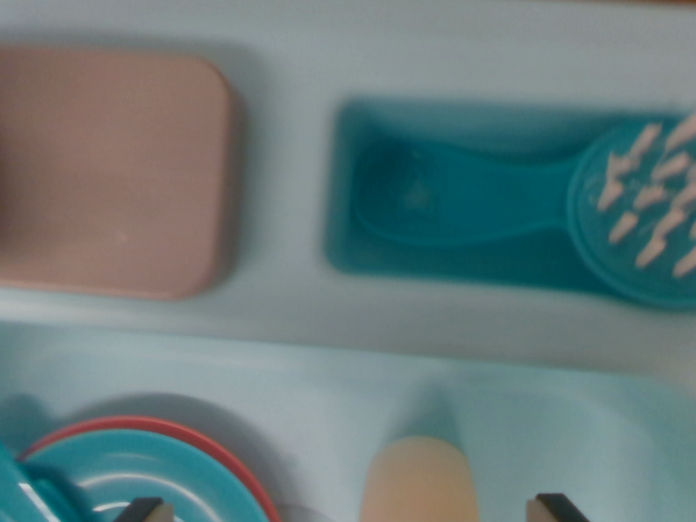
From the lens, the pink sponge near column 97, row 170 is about 14.0 centimeters away.
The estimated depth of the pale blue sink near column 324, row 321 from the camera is 15.2 centimeters.
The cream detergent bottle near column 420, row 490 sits 16.1 centimeters from the camera.
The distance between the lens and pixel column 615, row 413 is 20.4 centimeters.
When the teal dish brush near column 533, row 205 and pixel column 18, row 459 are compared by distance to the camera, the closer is the teal dish brush near column 533, row 205.
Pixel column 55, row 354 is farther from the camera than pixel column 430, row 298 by 6.7 centimeters.
